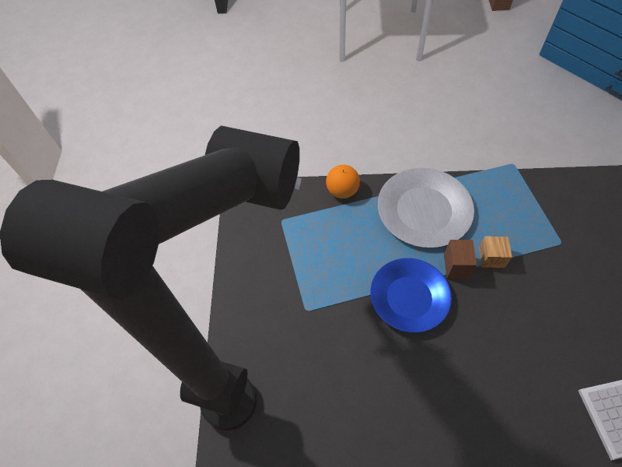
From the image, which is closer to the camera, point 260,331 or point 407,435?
point 407,435

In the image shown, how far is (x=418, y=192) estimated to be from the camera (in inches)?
48.35

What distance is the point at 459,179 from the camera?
124.8 centimetres

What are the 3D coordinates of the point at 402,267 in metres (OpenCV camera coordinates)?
(0.209, 0.077, 1.114)

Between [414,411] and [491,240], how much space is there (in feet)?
1.35

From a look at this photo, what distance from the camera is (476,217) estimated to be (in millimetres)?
1189

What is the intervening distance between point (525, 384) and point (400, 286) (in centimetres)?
31.9

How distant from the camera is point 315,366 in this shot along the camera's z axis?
102.4 centimetres

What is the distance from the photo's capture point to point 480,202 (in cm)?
121.0

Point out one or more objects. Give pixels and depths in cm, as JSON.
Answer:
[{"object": "block", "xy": [459, 259], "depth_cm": 105.5}, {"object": "cube", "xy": [495, 251], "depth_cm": 108.2}, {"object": "plate", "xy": [425, 207], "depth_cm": 120.5}]

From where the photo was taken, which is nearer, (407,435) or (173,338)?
(173,338)

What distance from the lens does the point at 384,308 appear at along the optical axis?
106.8cm

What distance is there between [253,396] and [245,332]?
15.0cm

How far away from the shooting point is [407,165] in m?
2.09

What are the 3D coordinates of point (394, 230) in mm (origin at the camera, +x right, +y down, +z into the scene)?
(199, -6, 1160)

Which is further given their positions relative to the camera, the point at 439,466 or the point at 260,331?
the point at 260,331

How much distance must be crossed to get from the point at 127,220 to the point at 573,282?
1027mm

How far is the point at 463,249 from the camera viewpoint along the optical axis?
1067 mm
